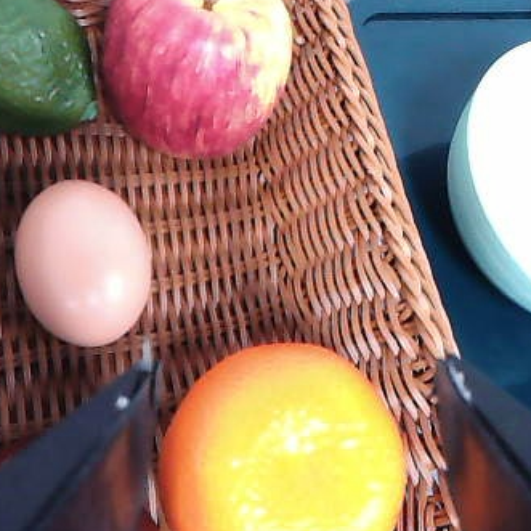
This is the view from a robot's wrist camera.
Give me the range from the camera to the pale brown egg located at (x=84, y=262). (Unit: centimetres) Approximately 23.9 centimetres
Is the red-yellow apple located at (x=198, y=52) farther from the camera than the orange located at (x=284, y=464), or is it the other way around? The red-yellow apple
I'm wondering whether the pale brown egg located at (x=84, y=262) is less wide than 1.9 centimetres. No
